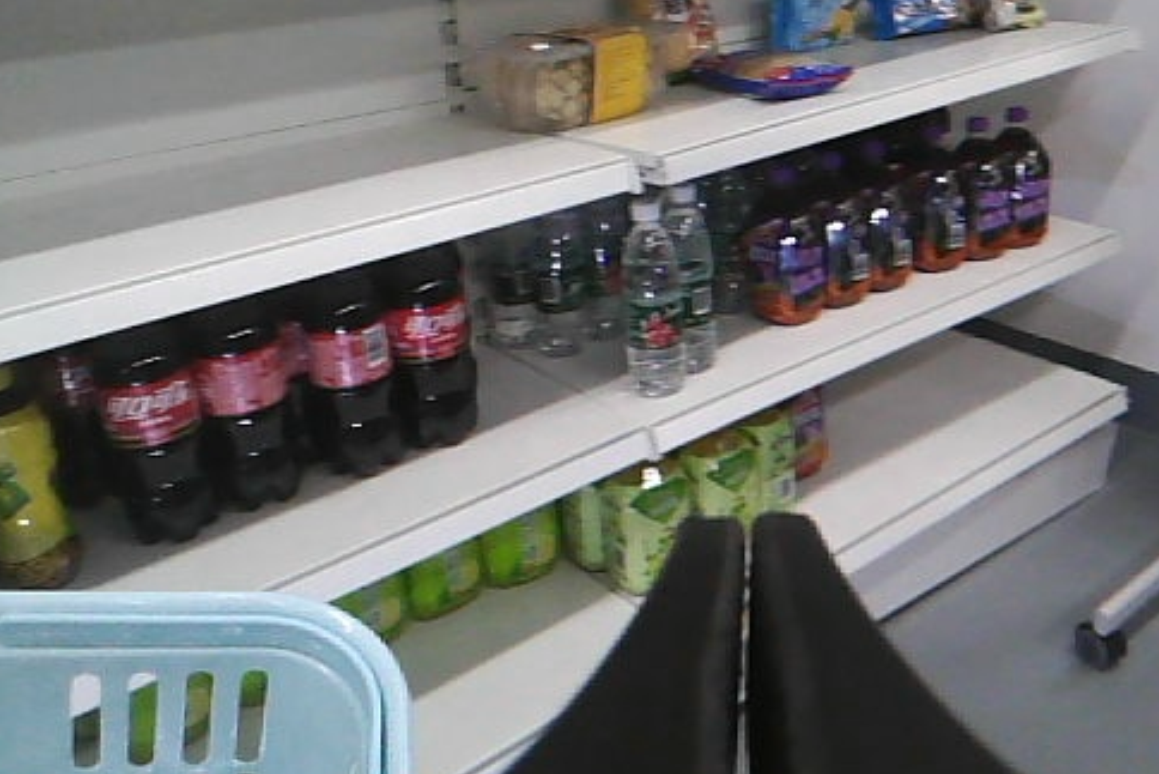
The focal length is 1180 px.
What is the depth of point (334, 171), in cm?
114.6
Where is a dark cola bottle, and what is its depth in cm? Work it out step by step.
Location: (434, 377)
Edge pixels: (394, 350), (470, 341)
Apparent span = sqrt((470 - 394)^2 + (350 - 341)^2) = 77 px
Real span: about 7.6 cm
Depth = focal length * real span / apparent span = 1180 * 7.6 / 77 = 116.5 cm
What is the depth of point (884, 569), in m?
1.562
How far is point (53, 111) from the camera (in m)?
1.112
